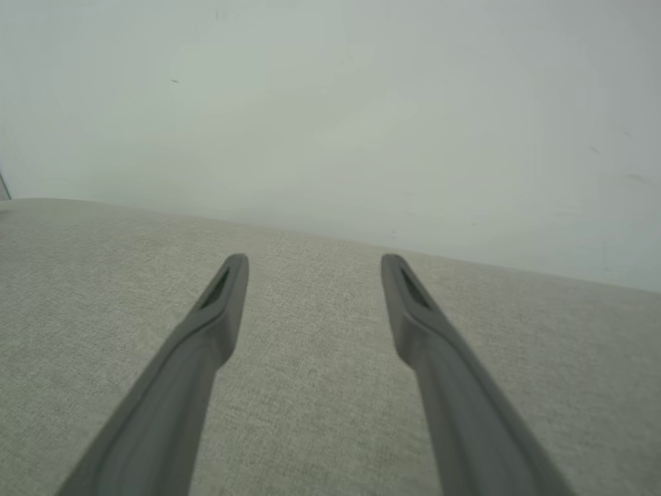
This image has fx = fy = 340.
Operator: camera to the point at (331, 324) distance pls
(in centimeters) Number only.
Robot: 24.1
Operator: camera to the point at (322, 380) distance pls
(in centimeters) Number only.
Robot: 19.7
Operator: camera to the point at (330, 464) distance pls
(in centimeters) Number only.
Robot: 15.7
